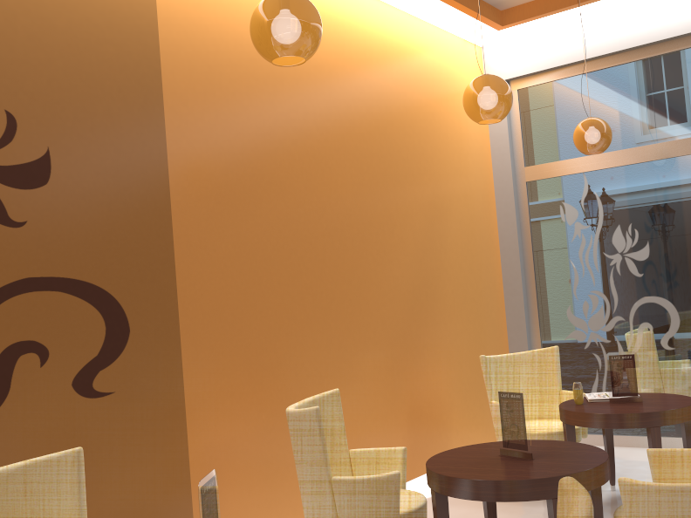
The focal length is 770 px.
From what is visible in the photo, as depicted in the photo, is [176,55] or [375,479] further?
[176,55]

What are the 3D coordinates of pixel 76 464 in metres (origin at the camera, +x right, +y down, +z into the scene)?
(-1.05, 0.80, 3.05)

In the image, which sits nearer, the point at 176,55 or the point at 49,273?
the point at 49,273

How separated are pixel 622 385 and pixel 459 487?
7.05 ft

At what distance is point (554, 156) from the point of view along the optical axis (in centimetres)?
722

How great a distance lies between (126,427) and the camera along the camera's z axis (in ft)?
12.9

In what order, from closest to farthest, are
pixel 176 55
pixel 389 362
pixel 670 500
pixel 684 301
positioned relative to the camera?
1. pixel 670 500
2. pixel 176 55
3. pixel 389 362
4. pixel 684 301

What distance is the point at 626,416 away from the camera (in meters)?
4.67

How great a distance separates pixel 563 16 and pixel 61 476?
5.75m

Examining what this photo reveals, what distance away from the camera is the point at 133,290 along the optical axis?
404 centimetres

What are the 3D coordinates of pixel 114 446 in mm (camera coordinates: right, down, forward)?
(-1142, 927, 3862)

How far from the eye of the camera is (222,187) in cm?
462

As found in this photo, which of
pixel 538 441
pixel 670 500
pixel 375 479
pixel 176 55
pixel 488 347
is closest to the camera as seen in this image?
pixel 670 500

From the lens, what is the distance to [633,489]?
311 cm

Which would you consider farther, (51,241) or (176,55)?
(176,55)

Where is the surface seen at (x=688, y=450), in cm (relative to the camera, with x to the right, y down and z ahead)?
(162, 90, 360)

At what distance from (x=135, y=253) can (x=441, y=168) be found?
3366 mm

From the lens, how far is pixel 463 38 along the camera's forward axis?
23.9ft

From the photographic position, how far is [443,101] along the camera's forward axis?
22.5ft

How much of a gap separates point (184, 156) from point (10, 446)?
1791mm

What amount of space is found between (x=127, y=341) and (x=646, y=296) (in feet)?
15.2

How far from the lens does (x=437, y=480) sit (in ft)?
11.7

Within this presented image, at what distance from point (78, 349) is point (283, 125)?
82.0 inches
